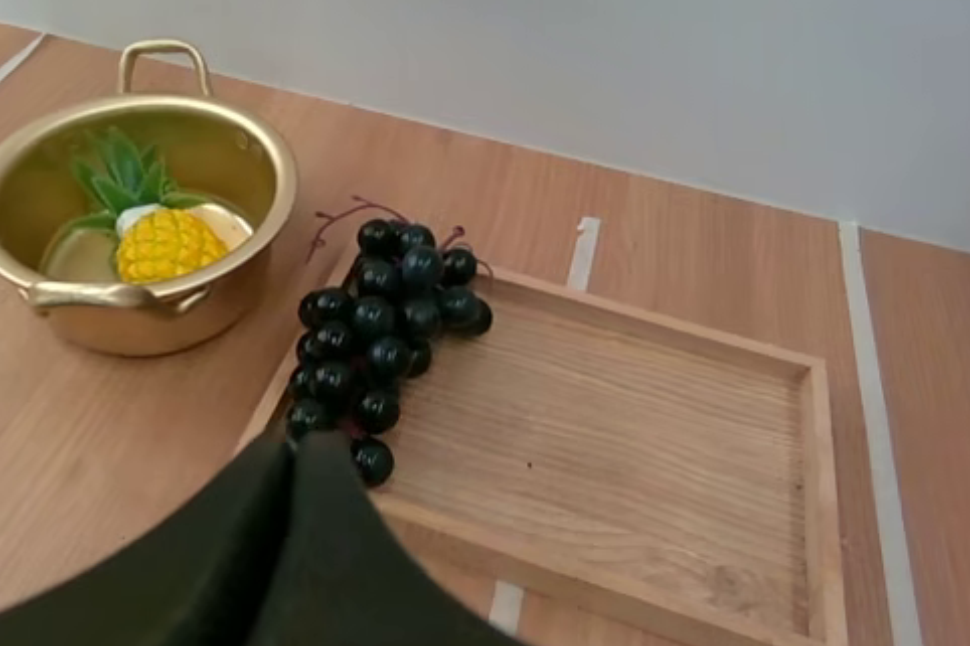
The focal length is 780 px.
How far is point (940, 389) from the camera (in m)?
0.422
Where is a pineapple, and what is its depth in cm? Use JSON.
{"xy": [172, 244], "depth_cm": 39.3}
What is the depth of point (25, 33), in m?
0.633
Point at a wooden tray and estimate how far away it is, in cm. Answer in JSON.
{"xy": [624, 453], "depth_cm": 37.5}
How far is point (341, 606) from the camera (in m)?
0.065
